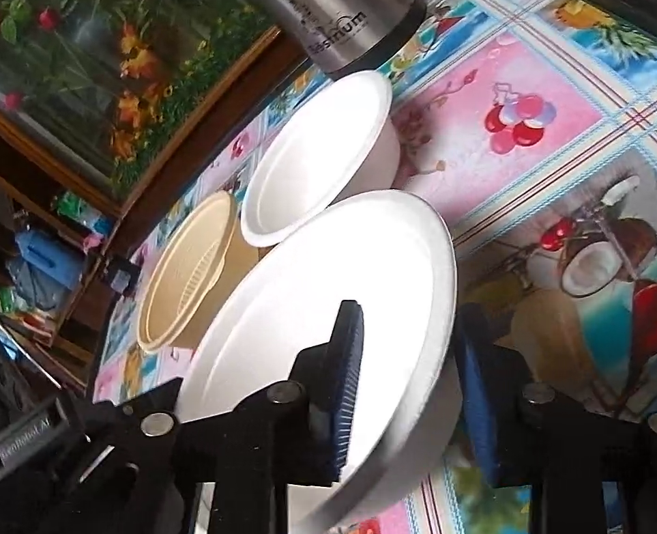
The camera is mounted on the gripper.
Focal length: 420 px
The picture puts the small white bowl at (x=321, y=158) at a depth of 0.302m.
The range offset of pixel (x=268, y=54) beyond pixel (x=103, y=343) is 0.430m.
The camera sees pixel (x=294, y=47) at a depth of 1.084m.
